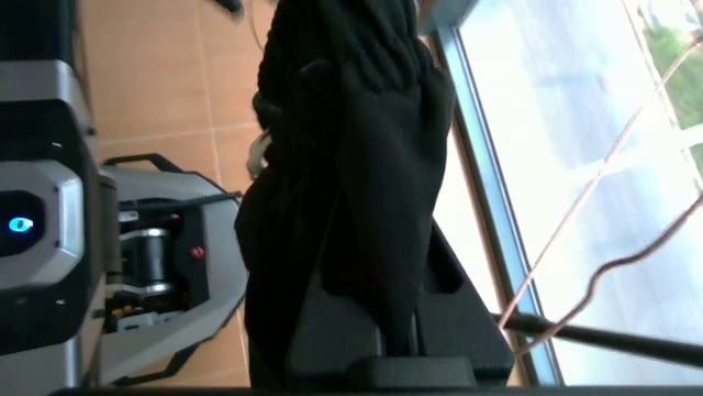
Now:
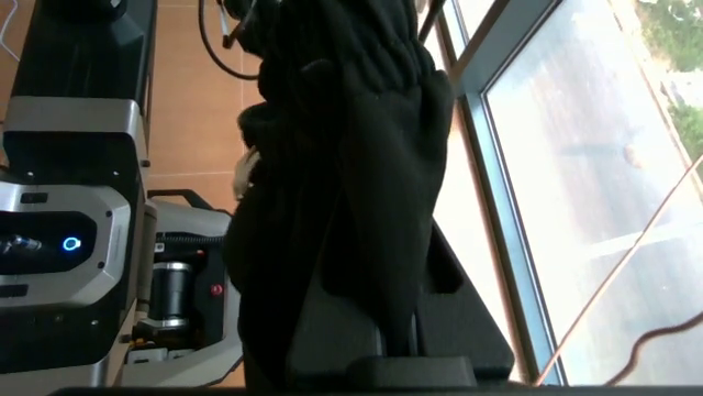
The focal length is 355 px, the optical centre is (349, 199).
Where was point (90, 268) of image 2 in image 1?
[46, 248]
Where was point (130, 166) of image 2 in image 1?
[70, 136]
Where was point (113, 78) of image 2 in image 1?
[31, 35]
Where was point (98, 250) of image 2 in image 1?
[51, 228]
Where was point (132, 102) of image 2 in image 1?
[61, 63]
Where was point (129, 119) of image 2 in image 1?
[60, 83]
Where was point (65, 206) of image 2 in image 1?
[5, 185]
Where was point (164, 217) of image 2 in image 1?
[129, 184]
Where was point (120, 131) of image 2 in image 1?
[52, 98]
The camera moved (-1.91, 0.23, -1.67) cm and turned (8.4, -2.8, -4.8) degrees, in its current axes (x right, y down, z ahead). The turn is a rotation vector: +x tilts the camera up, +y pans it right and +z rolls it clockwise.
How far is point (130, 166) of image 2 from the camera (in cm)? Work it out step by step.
Match in image 1: (70, 136)
Lens distortion: small
Corrected for the turn = (70, 136) rotated by (-8.4, 2.8, 4.8) degrees = (106, 169)
Disparity in x = 106 - 130 = -24 px
Pixels from centre = 106 - 349 = -243 px
Depth = (focal length · move right - pixels from centre · move ahead) / disparity = (355 · (-1.91) - (-243) · (-1.67)) / (-24) = (-678.05 - 405.81) / (-24) = -1083.86 / (-24) = 45.2 cm
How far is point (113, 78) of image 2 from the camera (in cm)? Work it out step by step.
Match in image 1: (31, 35)
Lens distortion: too large to triangulate
Depth by eye ≈ 43.5 cm
